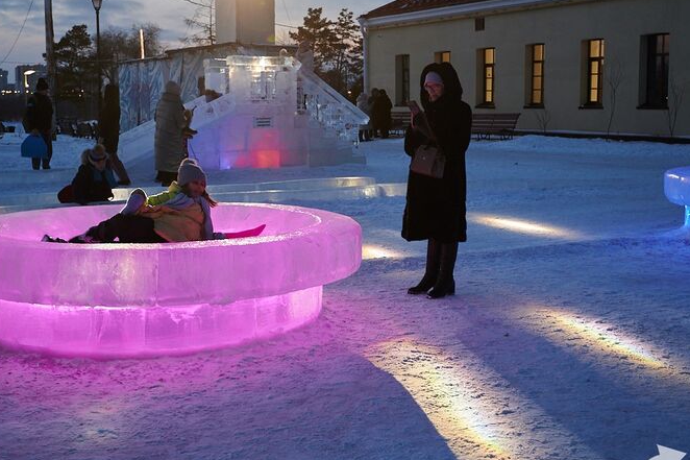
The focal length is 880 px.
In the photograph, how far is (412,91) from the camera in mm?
33269

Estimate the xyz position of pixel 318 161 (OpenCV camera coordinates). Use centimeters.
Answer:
(-55, -142, 1815)

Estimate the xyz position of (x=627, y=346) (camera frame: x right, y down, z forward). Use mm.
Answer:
(1722, 710, 5446)

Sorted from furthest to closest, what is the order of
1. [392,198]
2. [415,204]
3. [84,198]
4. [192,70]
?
[192,70], [392,198], [84,198], [415,204]

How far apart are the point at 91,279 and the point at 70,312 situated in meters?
0.36

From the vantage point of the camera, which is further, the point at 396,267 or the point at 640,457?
the point at 396,267

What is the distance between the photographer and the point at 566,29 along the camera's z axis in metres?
26.9

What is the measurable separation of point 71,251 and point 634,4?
22959 millimetres

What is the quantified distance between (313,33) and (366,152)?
49.4 meters

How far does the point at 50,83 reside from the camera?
25696 mm

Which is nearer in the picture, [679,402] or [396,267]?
[679,402]

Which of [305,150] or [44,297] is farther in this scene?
[305,150]

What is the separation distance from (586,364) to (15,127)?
41.8 m

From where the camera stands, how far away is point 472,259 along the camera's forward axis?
27.4ft

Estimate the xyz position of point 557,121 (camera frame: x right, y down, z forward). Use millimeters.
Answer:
(6641, -3400, 27787)

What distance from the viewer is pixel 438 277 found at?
6.78 metres

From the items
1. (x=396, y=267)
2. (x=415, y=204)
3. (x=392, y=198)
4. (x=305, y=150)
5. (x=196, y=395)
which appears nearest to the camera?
(x=196, y=395)

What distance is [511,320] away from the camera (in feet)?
20.0

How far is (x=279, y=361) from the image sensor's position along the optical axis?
5165 mm

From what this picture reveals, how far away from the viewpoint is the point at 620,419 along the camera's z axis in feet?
13.9

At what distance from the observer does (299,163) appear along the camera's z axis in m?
18.0

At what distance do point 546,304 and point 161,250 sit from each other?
3009 millimetres

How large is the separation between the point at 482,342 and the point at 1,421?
285 centimetres
